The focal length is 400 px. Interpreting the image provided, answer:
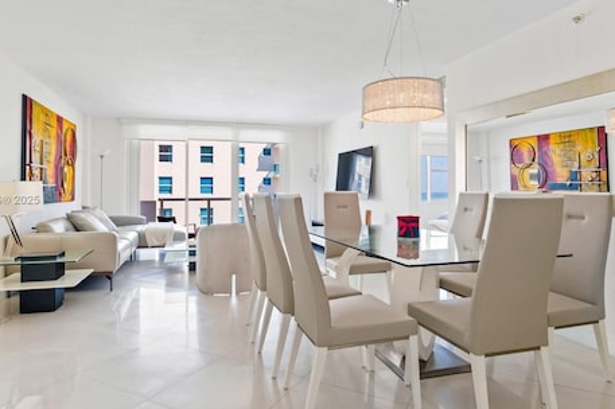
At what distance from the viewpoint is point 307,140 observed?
8.46 meters

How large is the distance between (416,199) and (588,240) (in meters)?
2.98

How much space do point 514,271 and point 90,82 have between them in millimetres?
5110

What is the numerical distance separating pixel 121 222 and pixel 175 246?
6.12ft

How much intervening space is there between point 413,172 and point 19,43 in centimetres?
450

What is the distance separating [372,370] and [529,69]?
2714mm

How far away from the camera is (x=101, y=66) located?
427cm

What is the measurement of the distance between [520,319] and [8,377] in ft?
8.83

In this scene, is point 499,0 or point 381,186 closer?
point 499,0

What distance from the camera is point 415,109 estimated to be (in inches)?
114

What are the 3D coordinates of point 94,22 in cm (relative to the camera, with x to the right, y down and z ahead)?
(-169, -145, 312)

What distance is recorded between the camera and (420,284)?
7.49ft

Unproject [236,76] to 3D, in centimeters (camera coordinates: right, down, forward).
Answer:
(-84, -151, 469)

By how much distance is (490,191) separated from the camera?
147 inches

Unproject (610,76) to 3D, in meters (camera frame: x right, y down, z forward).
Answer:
(2.00, -0.85, 2.71)

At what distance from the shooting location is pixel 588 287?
7.36 feet

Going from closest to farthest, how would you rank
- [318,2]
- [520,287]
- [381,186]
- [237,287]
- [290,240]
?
[520,287]
[290,240]
[318,2]
[237,287]
[381,186]

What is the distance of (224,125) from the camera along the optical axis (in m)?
7.84

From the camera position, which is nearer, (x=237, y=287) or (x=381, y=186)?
(x=237, y=287)

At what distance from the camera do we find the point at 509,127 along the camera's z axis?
3.59 metres

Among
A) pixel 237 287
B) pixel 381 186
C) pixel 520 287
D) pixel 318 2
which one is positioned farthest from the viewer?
pixel 381 186

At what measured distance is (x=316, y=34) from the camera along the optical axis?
3.45 m

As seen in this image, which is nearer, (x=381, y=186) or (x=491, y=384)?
(x=491, y=384)
